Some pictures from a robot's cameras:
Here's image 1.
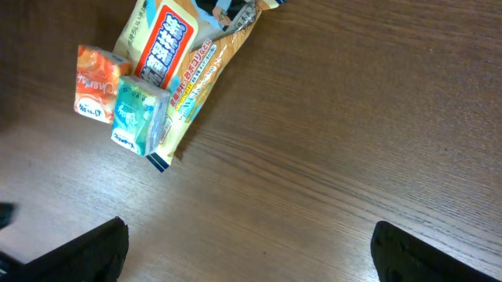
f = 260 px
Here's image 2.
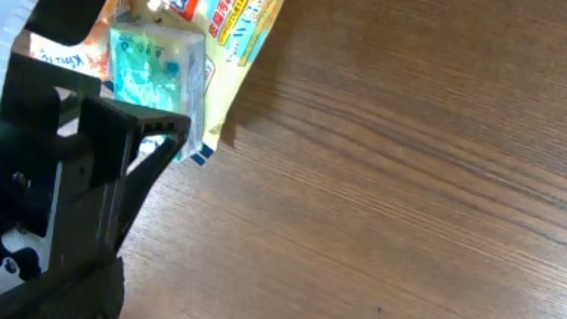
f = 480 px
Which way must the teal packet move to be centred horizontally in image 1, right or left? right
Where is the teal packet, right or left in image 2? left
